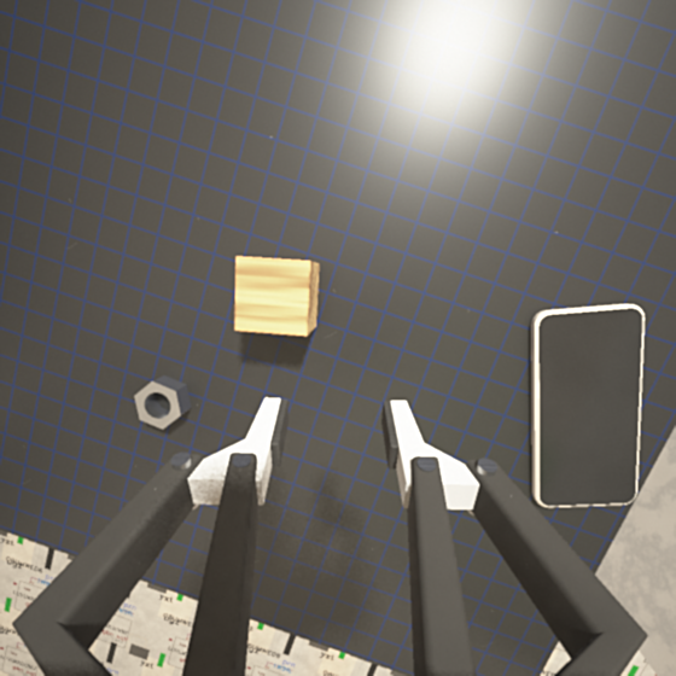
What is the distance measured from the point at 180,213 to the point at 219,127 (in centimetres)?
6.4

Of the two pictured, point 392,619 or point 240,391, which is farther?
point 392,619

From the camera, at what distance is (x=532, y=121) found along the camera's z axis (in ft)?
0.77

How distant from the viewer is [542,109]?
0.766ft

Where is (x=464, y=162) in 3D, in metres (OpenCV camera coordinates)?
(0.083, -0.116, 0.242)

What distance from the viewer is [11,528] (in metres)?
0.32

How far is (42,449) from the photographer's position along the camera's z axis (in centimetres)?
30.1

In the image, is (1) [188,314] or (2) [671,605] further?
(2) [671,605]

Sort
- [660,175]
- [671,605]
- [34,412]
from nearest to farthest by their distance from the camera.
1. [660,175]
2. [34,412]
3. [671,605]

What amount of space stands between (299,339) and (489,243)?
148 mm

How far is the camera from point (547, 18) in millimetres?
225

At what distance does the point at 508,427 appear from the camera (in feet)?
0.88

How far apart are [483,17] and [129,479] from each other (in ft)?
1.36

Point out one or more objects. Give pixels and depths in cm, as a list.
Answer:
- phone (586, 404): 25.4 cm
- nut (152, 404): 27.9 cm
- block (275, 296): 22.0 cm

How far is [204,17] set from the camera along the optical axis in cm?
23.9

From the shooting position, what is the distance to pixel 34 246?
27.3 cm

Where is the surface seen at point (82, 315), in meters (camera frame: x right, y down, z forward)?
(-0.195, -0.017, 0.279)

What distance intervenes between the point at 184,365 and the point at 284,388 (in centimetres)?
7.9
